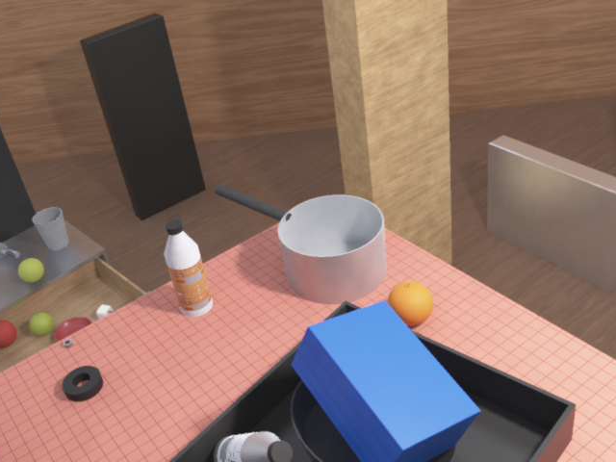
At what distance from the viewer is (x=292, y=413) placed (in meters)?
1.02

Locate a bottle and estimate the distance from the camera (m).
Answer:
[187,271], 1.316 m

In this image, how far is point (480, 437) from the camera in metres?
1.07

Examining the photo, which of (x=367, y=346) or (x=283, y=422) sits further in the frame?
(x=283, y=422)

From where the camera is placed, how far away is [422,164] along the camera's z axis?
240.9cm

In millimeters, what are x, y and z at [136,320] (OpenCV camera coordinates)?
(-332, 174, 1389)

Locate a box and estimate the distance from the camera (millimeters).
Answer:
(382,387), 945 millimeters

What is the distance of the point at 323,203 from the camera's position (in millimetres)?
1456

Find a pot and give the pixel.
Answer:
[327, 237]

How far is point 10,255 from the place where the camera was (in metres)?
2.15

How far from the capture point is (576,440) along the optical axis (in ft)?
3.46

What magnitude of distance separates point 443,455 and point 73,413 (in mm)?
615

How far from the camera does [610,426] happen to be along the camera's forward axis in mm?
1067

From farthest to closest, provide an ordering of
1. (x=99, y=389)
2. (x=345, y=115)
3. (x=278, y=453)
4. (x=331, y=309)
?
(x=345, y=115)
(x=331, y=309)
(x=99, y=389)
(x=278, y=453)

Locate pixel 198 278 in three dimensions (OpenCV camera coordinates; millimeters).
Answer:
(-202, 88, 1338)

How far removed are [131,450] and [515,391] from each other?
0.59m

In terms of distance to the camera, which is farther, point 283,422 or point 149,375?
point 149,375

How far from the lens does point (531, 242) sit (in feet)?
8.91

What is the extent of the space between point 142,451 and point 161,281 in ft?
5.91

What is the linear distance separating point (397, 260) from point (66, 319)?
1.09 meters
